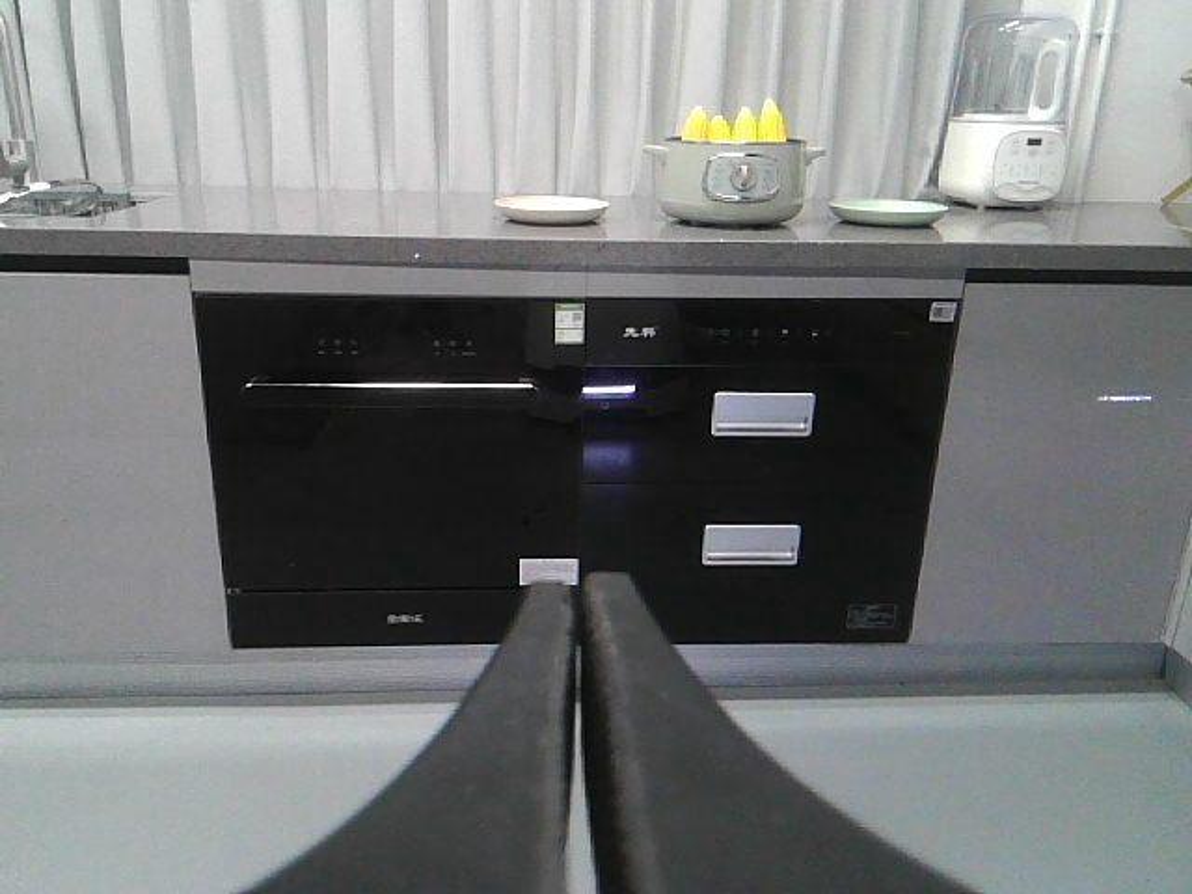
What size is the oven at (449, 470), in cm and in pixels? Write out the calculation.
Physical size ≈ 56.7 cm
Edge pixels: (213, 470), (578, 470)
Size in pixels = 578 − 213 = 365 px
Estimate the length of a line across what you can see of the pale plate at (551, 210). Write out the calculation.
Physical size ≈ 16.8 cm
Edge pixels: (500, 210), (604, 210)
Size in pixels = 604 − 500 = 104 px
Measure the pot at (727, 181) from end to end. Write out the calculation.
Physical size ≈ 22.8 cm
Edge pixels: (659, 181), (803, 183)
Size in pixels = √((803 − 659)² + (183 − 181)²) = 144 px
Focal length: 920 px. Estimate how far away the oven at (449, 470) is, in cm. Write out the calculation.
Depth = focal length × physical size / size in pixels = 920 × 56.7 / 365 = 142.9 cm
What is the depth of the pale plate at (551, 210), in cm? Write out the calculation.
Depth = focal length × physical size / size in pixels = 920 × 16.8 / 104 = 148.6 cm
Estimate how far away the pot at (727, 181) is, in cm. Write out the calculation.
Depth = focal length × physical size / size in pixels = 920 × 22.8 / 144 = 145.7 cm
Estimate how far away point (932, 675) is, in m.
1.753
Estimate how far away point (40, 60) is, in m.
1.775
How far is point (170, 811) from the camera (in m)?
1.345
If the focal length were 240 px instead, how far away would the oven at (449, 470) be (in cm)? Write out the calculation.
Depth = focal length × physical size / size in pixels = 240 × 56.7 / 365 = 37.3 cm
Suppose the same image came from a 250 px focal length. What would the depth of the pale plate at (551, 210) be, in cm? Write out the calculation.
Depth = focal length × physical size / size in pixels = 250 × 16.8 / 104 = 40.4 cm
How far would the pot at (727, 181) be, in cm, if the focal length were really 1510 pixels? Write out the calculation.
Depth = focal length × physical size / size in pixels = 1510 × 22.8 / 144 = 239.1 cm
